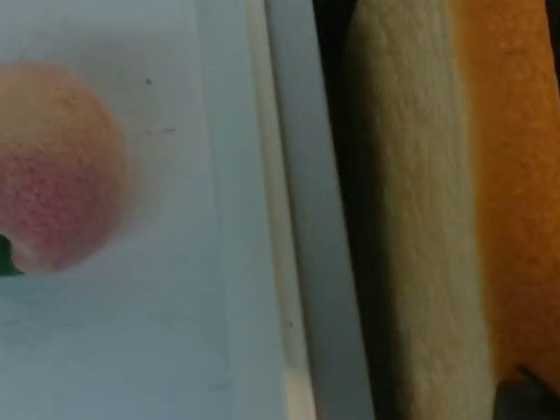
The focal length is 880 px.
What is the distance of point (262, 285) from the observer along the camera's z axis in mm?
188

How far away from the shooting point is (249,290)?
0.619 feet

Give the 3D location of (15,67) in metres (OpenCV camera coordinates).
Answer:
(-0.096, -0.052, 0.328)

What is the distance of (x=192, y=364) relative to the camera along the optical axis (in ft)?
1.138

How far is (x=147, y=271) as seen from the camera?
362 millimetres

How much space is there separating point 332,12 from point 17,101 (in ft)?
0.443

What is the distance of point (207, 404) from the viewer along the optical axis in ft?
1.117

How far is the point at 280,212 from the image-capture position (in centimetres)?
19.2

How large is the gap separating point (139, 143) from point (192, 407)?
11.6cm

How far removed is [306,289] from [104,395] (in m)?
0.184

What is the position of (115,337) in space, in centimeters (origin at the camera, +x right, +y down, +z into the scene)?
(-6.5, 5.1, 35.3)

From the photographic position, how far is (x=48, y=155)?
311 millimetres

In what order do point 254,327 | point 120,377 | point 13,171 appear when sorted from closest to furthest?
point 254,327 → point 13,171 → point 120,377

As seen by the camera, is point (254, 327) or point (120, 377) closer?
point (254, 327)

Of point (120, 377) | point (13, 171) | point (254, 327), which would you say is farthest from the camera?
point (120, 377)

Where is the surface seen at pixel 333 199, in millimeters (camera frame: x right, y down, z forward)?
(12, -2, 193)

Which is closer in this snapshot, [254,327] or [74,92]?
[254,327]

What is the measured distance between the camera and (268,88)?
8.02 inches

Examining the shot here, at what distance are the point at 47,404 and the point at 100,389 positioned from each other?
0.068 ft

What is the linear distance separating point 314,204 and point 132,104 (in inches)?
8.43

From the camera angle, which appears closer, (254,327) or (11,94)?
(254,327)

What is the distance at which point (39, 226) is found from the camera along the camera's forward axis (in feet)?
1.026
